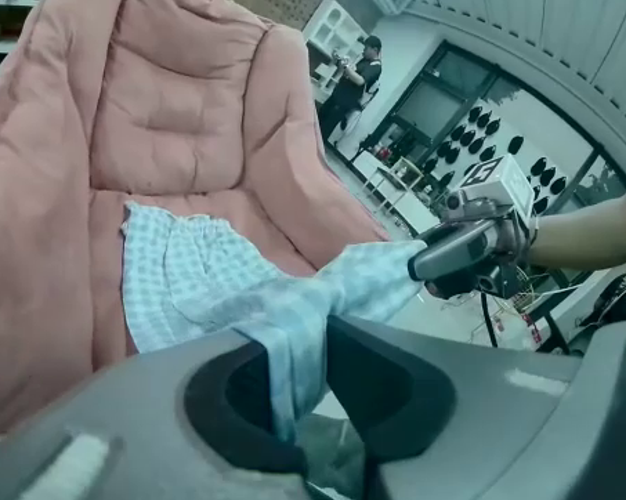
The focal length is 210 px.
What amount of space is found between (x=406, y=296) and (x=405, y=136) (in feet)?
10.897

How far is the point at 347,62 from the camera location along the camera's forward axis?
1.787m

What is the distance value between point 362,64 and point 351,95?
1.415 ft

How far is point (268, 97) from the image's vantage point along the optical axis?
1.452 ft

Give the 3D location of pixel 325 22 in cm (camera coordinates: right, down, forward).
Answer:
(18.3, -298.5, 177.9)

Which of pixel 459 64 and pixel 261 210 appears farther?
pixel 459 64

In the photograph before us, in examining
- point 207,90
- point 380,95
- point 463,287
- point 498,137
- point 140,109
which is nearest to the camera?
point 463,287

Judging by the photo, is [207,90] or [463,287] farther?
[207,90]

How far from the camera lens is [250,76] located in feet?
1.415

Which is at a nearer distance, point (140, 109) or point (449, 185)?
point (140, 109)

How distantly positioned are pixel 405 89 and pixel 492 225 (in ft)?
11.550

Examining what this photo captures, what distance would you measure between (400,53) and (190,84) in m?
3.519

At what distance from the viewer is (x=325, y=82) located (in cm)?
259.2

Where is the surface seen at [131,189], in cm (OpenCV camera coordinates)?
(-37.9, -11.1, 34.0)

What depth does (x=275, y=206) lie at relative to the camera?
0.486 meters

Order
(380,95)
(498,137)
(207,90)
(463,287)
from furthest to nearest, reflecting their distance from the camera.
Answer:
(380,95) → (498,137) → (207,90) → (463,287)

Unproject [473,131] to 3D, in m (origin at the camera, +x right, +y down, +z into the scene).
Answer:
(2.156, -1.477, 2.076)

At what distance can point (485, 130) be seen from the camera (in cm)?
196.9

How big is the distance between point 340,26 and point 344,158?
2.032 meters

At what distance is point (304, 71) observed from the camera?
1.476 feet

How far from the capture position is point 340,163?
307.2 centimetres

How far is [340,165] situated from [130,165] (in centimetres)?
303.3

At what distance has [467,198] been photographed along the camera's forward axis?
22.3 cm
